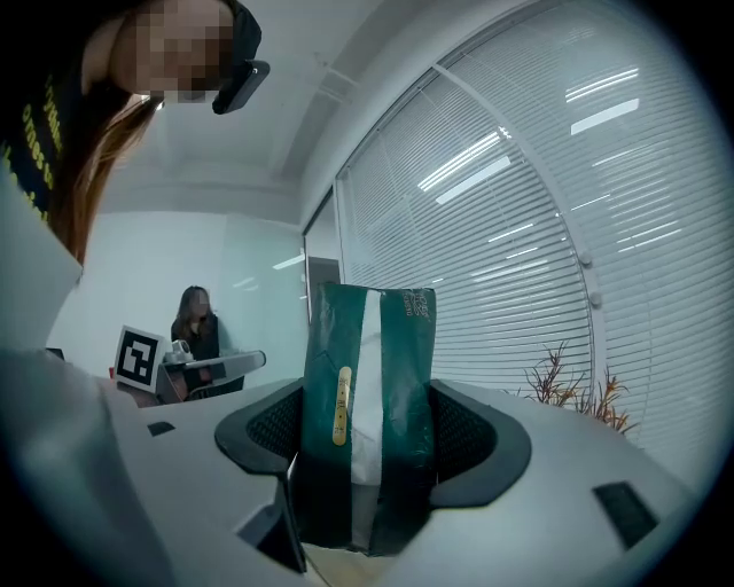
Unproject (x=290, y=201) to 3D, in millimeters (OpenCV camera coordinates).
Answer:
(-1160, -1373, 2305)

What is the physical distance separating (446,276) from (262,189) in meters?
2.756

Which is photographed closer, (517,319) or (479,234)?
(517,319)

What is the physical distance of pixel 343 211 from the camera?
1304mm

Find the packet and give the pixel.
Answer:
(391, 367)

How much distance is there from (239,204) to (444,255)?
2591 mm

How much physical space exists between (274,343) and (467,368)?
170.9cm

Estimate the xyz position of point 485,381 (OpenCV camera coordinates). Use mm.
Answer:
(405, 306, 490)

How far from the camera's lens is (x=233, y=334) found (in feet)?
4.500

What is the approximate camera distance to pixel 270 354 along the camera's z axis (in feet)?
5.102

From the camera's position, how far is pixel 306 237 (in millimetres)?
2121

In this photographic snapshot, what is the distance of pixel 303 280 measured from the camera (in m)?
1.986

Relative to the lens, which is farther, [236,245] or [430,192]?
[236,245]

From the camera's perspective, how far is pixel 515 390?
1.332 ft

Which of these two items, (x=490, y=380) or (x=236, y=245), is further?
(x=236, y=245)

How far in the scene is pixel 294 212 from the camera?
230.2 centimetres

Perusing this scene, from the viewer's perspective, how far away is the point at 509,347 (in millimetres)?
440

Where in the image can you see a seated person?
(197,320)

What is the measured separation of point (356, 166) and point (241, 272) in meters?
1.482
